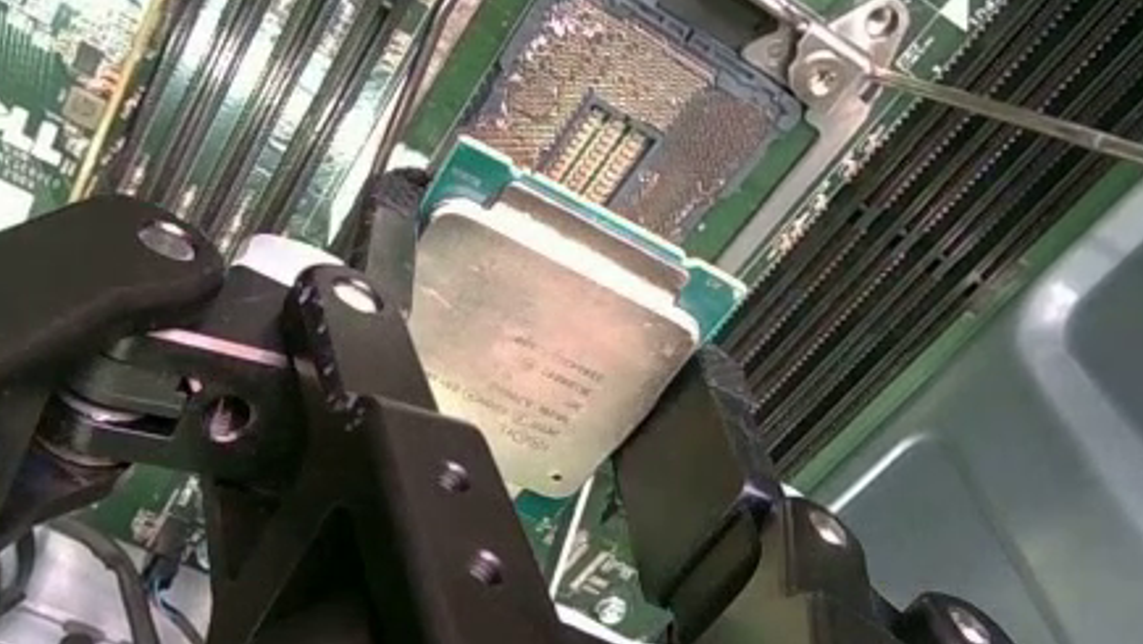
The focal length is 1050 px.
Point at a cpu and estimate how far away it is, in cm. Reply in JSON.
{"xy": [555, 327], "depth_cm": 14.7}
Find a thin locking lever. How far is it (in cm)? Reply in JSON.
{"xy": [1062, 135], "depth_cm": 13.9}
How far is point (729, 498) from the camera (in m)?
0.13
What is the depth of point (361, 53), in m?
0.18
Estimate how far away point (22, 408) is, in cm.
8.8
